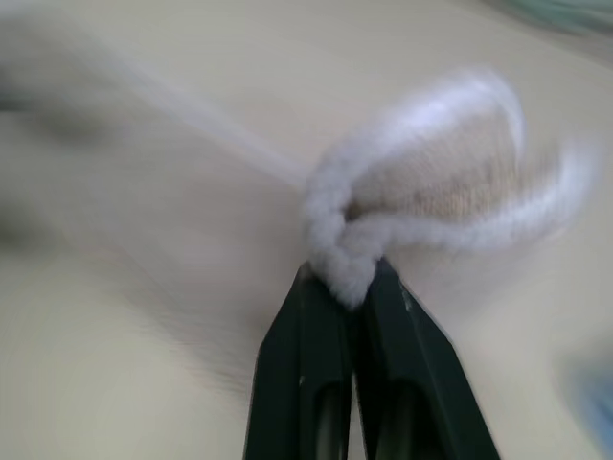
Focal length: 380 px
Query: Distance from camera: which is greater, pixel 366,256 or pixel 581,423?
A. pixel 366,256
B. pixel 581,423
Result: B
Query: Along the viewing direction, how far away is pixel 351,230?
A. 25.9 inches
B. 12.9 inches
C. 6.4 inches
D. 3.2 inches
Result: D
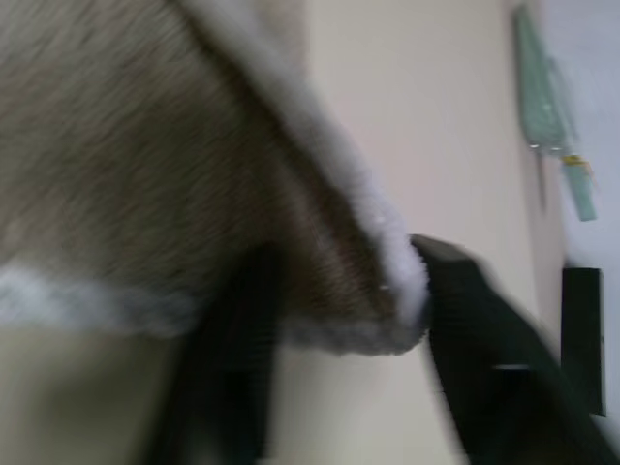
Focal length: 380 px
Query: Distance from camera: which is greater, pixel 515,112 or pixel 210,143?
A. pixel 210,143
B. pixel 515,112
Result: B
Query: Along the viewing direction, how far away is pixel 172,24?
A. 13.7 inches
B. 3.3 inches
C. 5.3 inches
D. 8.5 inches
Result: B
